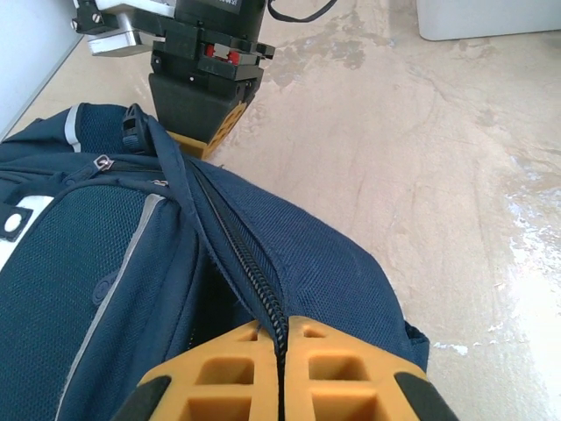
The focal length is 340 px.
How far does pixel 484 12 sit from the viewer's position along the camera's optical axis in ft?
1.174

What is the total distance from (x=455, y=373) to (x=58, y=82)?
24.47 inches

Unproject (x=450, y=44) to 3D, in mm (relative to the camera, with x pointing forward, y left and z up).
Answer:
(382, -197, 185)

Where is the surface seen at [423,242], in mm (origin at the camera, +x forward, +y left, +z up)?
(254, -109, -25)

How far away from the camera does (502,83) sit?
331 millimetres

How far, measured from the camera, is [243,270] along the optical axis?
0.092m

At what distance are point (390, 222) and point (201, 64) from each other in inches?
7.03

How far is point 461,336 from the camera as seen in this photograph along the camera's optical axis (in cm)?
21.2

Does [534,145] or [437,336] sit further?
[534,145]

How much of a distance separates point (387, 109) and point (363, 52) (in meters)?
0.109

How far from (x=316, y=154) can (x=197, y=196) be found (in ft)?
0.744

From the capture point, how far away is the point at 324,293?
11.1cm

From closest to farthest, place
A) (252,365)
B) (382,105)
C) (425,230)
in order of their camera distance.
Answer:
(252,365) → (425,230) → (382,105)

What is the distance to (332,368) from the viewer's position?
2.87 inches

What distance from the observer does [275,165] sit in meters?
0.329

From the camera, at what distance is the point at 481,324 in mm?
214

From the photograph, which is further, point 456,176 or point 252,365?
point 456,176
